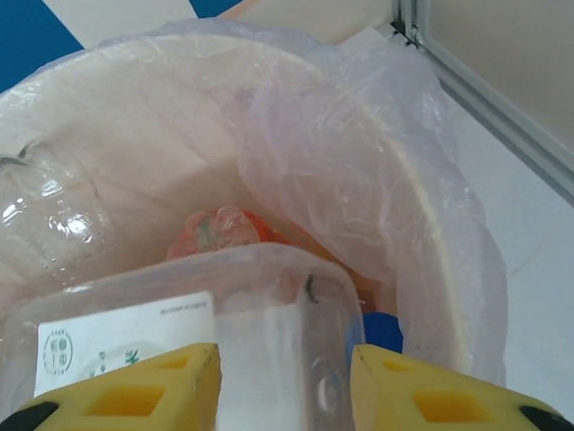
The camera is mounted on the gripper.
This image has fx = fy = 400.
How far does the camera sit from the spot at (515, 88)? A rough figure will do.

Approximately 471 mm.

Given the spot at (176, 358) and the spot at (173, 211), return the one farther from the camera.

The spot at (173, 211) sits farther back.

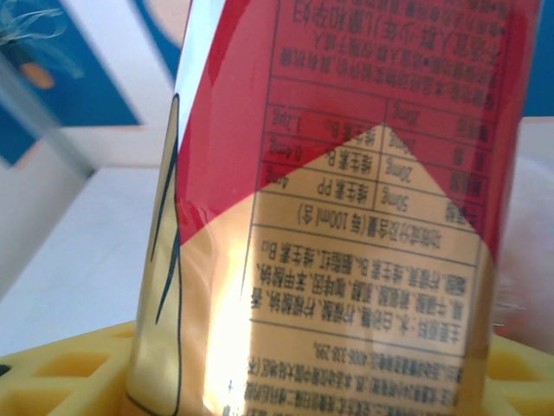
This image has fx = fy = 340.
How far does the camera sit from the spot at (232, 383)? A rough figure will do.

Approximately 44 mm.

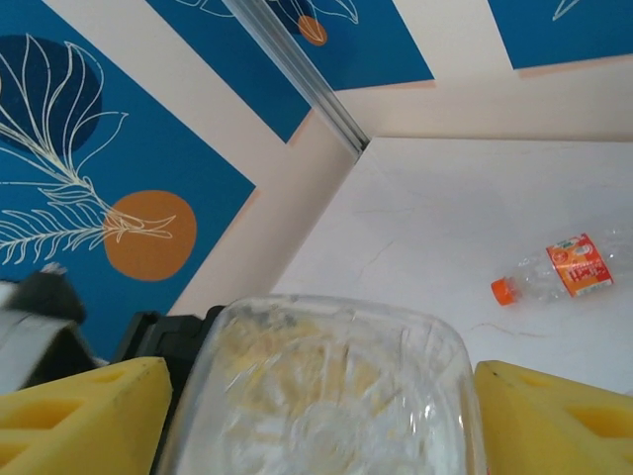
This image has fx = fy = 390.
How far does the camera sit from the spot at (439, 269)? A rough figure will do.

Approximately 560 mm.

